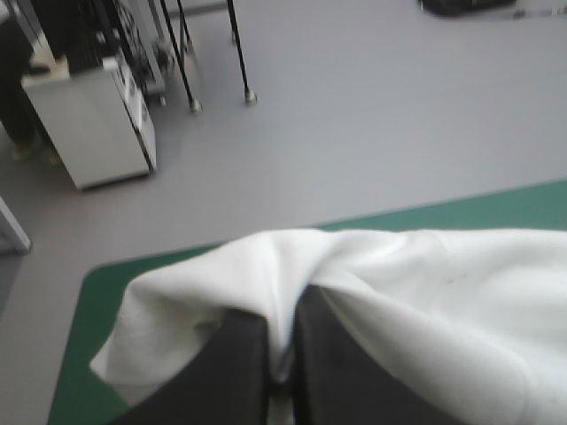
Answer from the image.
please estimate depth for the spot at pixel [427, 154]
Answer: Somewhere near 2.29 m.
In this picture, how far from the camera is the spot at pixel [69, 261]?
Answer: 2.05 m, roughly.
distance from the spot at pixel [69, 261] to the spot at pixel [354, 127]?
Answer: Straight line: 1.67 m.
